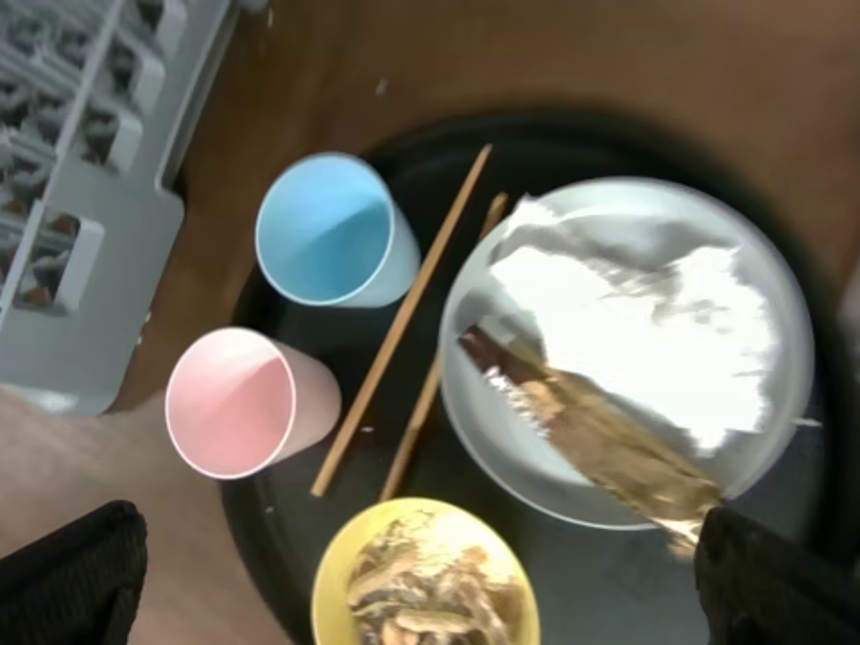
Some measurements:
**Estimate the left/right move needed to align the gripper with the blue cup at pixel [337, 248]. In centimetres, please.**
left 5.0

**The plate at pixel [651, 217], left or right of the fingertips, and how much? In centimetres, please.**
right 12.8

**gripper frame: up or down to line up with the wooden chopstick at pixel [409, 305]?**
down

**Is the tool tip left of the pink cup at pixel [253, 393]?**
No.

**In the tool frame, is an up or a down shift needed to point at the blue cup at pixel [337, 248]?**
down

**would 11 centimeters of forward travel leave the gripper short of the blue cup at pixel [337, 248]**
Yes.

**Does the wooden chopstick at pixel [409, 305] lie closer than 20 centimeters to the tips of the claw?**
No.

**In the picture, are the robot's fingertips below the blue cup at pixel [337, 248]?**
Yes.

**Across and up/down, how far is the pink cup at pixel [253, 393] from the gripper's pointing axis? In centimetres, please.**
left 9.8, then down 10.9

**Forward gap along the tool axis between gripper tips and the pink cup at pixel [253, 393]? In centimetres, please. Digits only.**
22.1

